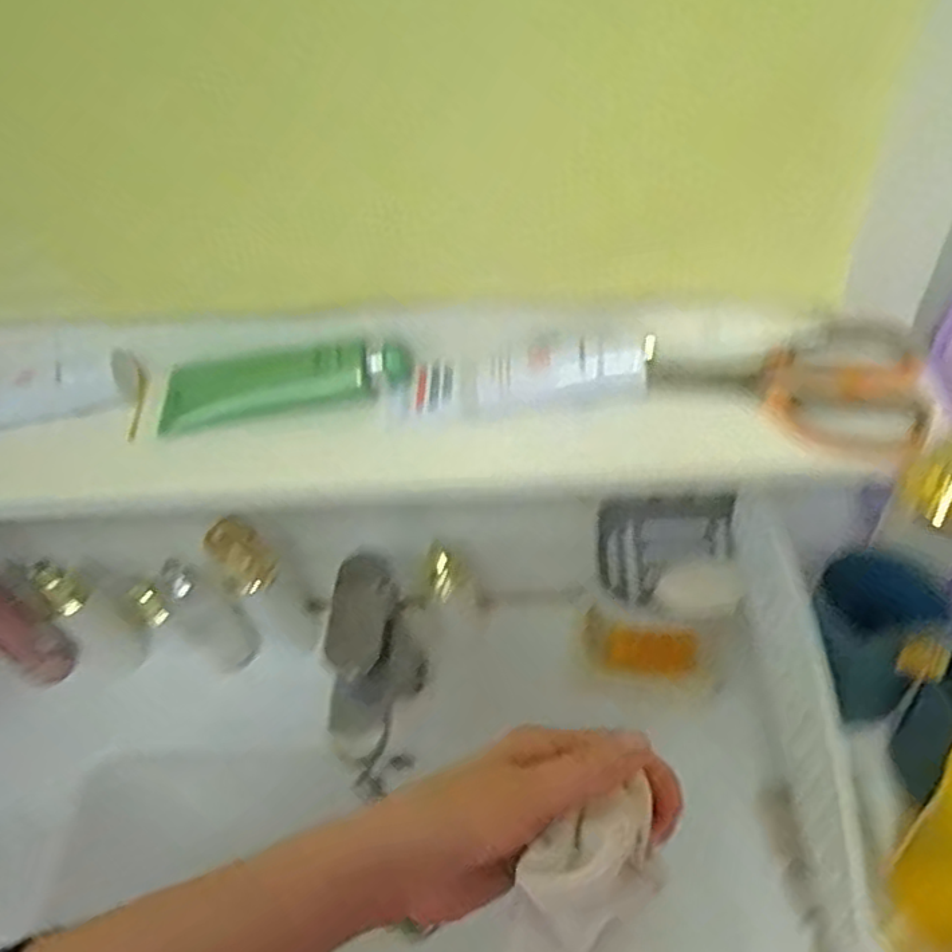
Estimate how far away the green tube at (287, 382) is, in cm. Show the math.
Endpoints: (163, 403), (414, 357)
Physical size ≈ 15.7 cm
Size in the image = √((414 − 163)² + (403 − 357)²) = 255 px
Focal length ≈ 820 px
Depth = focal length × physical size ÷ size in the image = 820 × 15.7 ÷ 255 = 50.5 cm
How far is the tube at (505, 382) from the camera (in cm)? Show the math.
Endpoints: (389, 396), (653, 358)
Physical size ≈ 15.9 cm
Size in the image = √((653 − 389)² + (396 − 358)²) = 267 px
Depth = focal length × physical size ÷ size in the image = 820 × 15.9 ÷ 267 = 48.8 cm
